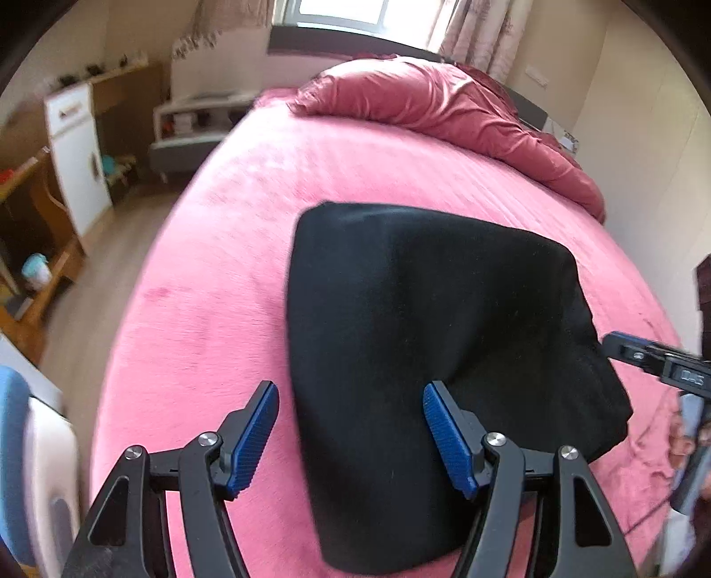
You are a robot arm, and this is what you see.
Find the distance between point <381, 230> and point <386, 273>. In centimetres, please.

About 3.3 cm apart.

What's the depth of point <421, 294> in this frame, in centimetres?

It's about 15.0 cm away.

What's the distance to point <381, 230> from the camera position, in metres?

That's 0.166 m.

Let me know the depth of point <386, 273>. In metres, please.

Its depth is about 0.150 m.

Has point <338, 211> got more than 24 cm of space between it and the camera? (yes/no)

no

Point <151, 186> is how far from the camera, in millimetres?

Approximately 1157 mm.

